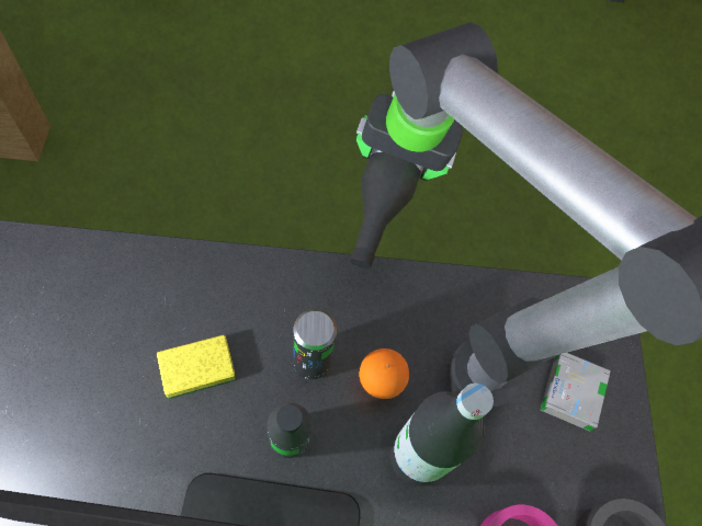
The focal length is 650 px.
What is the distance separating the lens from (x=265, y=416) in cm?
86.9

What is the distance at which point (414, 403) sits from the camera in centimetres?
89.4

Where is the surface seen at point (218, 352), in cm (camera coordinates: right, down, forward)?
(-17.8, 12.0, 87.7)

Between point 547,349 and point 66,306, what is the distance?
25.58 inches

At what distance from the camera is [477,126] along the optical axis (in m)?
0.601

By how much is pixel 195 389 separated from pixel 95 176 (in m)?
1.315

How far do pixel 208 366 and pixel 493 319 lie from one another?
378mm

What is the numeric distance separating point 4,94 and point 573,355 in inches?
62.70

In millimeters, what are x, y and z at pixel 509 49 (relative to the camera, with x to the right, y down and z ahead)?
(573, -771, 2353)

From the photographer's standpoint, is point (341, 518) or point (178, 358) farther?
point (178, 358)

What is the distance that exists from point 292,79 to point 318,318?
158.0cm

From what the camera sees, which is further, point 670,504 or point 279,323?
point 670,504

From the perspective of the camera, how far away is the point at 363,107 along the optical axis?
2178mm

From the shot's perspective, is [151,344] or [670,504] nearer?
[151,344]

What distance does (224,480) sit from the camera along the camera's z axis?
2.690ft

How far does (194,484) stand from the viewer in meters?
0.815

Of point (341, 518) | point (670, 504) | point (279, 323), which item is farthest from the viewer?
point (670, 504)

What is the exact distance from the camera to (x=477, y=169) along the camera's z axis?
2.108 meters

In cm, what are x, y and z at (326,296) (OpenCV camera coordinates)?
(-3.6, 4.9, 95.4)

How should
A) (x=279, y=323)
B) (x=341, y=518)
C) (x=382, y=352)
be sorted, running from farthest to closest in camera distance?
(x=279, y=323) → (x=382, y=352) → (x=341, y=518)

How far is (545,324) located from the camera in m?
0.647

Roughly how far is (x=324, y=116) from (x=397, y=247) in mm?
528

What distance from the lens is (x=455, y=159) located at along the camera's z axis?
6.947 feet
